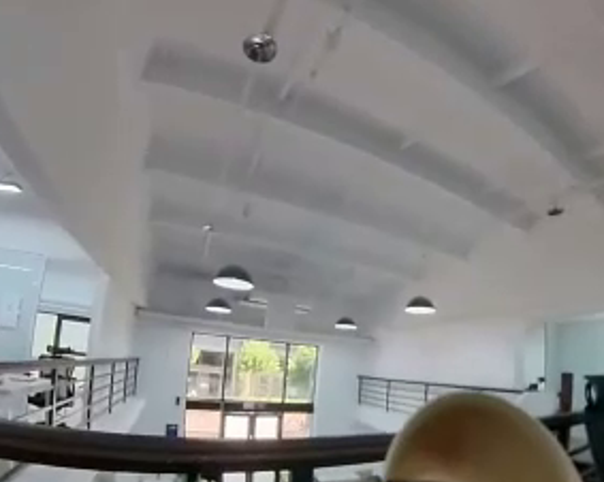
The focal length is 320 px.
Which lies at the greater depth: the spot at (308, 111) or the spot at (506, 250)?
Answer:
the spot at (506, 250)
Range to the spot at (139, 58)?
Answer:
around 3.11m
In this picture, how far from the camera is the spot at (545, 158)?
Answer:
around 3.45m
What's the distance from my viewpoint to the spot at (272, 186)?
Answer:
around 5.17m
How far is it from the spot at (506, 250) over to the spot at (272, 186)?
Answer:
around 4.25m
For this image, determine the depth of the spot at (560, 342).
Answer:
around 5.02m
